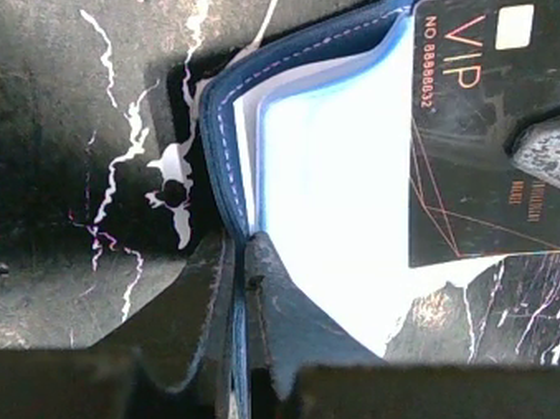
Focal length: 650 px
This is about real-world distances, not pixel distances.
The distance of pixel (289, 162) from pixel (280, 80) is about two centimetres.
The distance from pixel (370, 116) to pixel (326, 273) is four centimetres.
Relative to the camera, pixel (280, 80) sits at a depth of thirteen centimetres.
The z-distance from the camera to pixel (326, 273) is seventeen centimetres.
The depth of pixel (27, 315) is thirteen centimetres.
